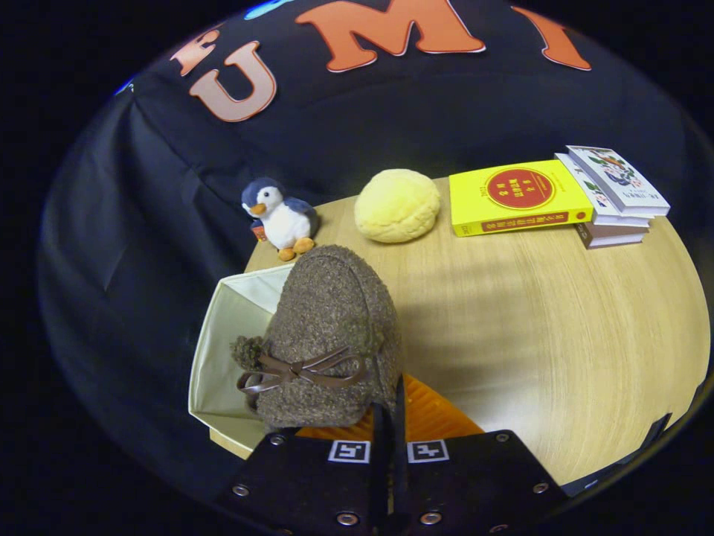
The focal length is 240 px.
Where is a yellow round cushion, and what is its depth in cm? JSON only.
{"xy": [399, 199], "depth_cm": 40.5}
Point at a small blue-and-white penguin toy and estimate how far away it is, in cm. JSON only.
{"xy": [282, 214], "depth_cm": 51.4}
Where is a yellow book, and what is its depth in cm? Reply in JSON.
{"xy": [520, 196], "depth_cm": 38.9}
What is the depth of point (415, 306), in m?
0.409
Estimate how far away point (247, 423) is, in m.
0.279
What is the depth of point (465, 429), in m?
0.081
